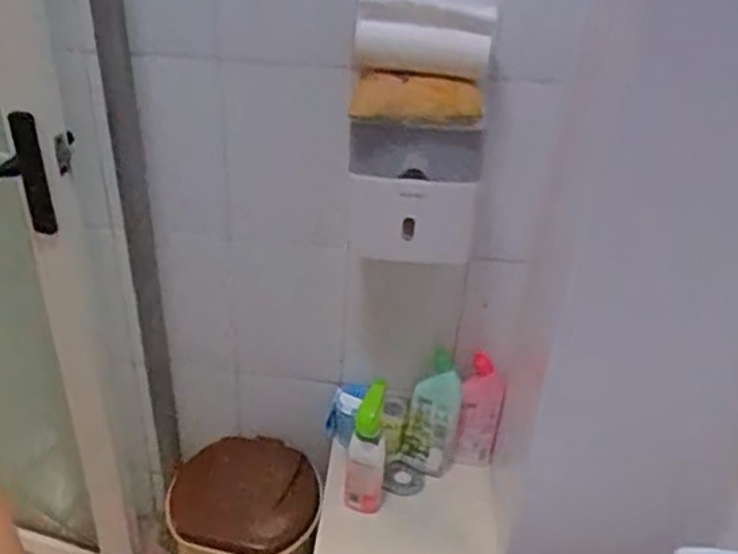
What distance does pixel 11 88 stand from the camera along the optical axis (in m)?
0.931

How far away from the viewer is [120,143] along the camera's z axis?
3.547 ft

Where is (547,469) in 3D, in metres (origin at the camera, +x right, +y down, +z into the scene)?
(0.311, 0.336, 1.314)

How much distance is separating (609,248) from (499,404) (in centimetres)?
39.9

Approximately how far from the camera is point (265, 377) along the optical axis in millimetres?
1341

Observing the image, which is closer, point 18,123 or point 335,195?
point 18,123

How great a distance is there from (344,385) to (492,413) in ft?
0.865

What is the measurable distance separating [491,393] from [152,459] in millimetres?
656

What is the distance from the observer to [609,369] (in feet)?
3.916

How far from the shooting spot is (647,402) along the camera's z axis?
119.2cm

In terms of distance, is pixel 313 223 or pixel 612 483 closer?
pixel 313 223

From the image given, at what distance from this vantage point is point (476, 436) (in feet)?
4.341

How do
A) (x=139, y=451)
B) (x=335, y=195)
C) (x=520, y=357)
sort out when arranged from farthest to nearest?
(x=139, y=451)
(x=520, y=357)
(x=335, y=195)

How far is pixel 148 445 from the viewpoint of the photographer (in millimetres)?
1422

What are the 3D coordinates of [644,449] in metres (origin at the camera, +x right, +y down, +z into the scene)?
(0.441, 0.276, 1.213)

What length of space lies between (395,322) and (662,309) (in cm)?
40.3

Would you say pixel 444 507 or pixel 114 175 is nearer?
pixel 114 175

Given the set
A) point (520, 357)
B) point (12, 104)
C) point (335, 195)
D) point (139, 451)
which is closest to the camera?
point (12, 104)

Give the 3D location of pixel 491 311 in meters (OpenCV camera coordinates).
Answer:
(0.204, 0.057, 1.259)

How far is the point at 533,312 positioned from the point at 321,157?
0.422m

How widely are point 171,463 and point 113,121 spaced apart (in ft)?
2.210

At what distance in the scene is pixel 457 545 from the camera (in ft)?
4.084

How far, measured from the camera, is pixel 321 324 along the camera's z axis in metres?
1.267
